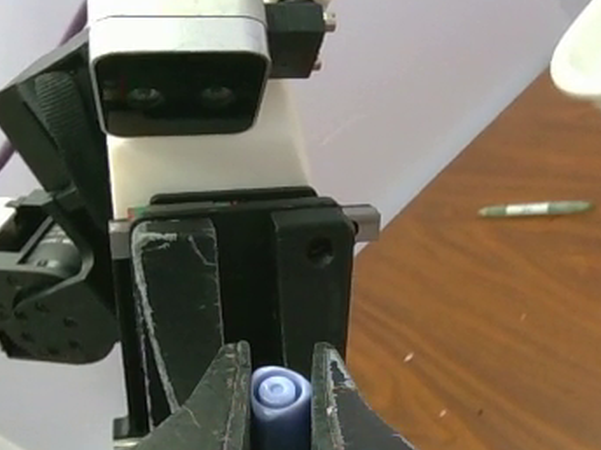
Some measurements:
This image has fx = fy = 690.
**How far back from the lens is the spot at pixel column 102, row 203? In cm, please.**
26.5 centimetres

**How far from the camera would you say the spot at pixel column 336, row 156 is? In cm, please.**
83.5 centimetres

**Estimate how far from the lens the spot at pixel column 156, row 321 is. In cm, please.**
17.6 centimetres

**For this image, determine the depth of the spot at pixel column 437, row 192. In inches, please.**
32.0 inches

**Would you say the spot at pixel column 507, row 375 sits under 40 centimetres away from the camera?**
No

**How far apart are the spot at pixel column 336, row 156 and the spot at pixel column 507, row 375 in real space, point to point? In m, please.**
0.389 metres

